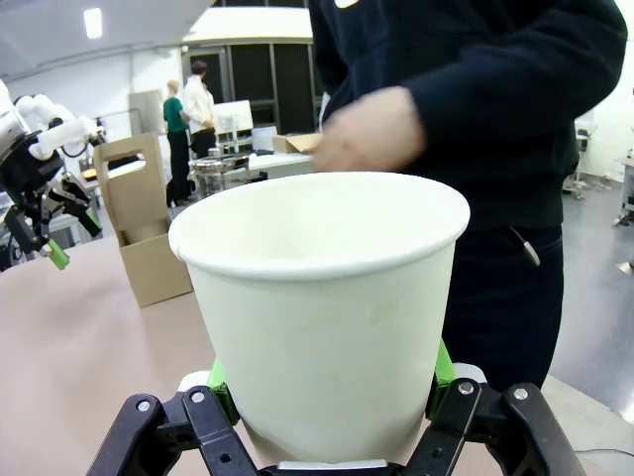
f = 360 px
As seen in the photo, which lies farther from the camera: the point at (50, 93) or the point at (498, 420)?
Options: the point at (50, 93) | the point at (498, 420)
the point at (50, 93)
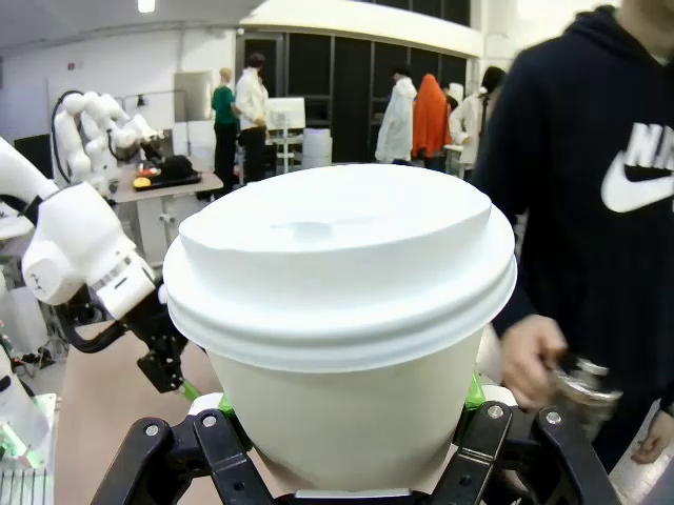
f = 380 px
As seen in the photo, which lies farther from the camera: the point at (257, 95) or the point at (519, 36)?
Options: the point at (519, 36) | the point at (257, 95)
the point at (519, 36)
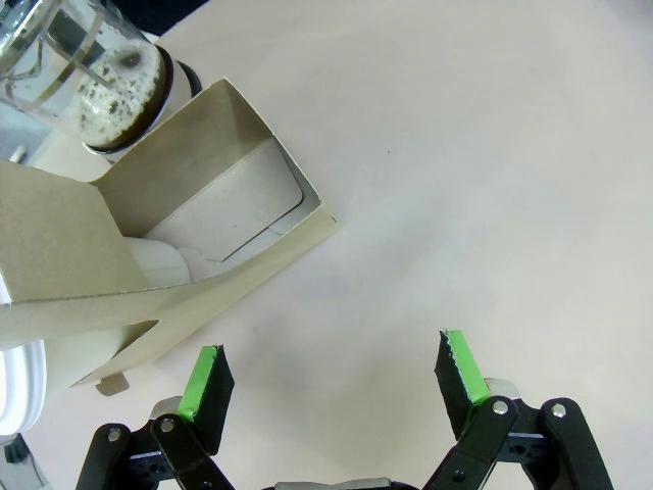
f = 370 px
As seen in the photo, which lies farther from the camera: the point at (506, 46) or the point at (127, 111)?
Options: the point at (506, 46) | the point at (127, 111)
the point at (506, 46)
